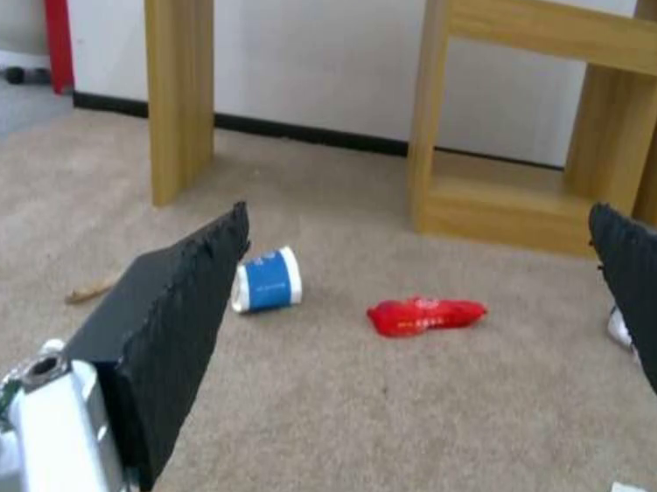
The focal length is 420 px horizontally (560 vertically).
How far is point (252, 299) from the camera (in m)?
0.72
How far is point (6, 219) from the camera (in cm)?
85.6
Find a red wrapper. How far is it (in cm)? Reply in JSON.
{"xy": [427, 316], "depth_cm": 76.5}
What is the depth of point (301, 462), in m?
0.52
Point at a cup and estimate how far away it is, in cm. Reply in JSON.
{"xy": [266, 280], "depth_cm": 73.7}
